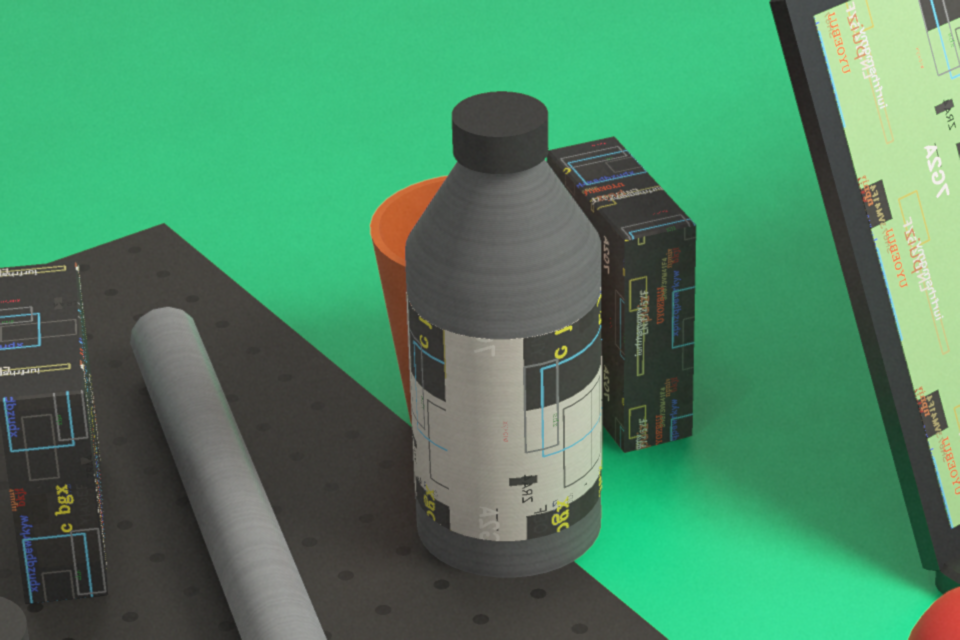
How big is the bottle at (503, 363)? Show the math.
Physical span: about 16.2 cm
Edges: (502, 91), (504, 576)
Span in the image = sqrt((504 - 502)^2 + (576 - 91)^2) = 485 px
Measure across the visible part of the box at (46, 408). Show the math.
Physical span: about 11.3 cm
Edges: (30, 265), (68, 599)
Span in the image = sqrt((68 - 30)^2 + (599 - 265)^2) = 336 px
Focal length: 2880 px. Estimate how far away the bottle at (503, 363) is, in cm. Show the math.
Distance from the camera = focal length * physical span / span in the image = 2880 * 16.2 / 485 = 96.2 cm
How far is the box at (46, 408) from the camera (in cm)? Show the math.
Distance from the camera = focal length * physical span / span in the image = 2880 * 11.3 / 336 = 96.9 cm
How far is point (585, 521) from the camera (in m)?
0.950
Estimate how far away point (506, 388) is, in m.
0.906
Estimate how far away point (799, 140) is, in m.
1.198
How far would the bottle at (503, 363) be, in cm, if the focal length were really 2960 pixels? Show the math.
Distance from the camera = focal length * physical span / span in the image = 2960 * 16.2 / 485 = 98.9 cm
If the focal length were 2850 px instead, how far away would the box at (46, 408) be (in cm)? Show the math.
Distance from the camera = focal length * physical span / span in the image = 2850 * 11.3 / 336 = 95.8 cm
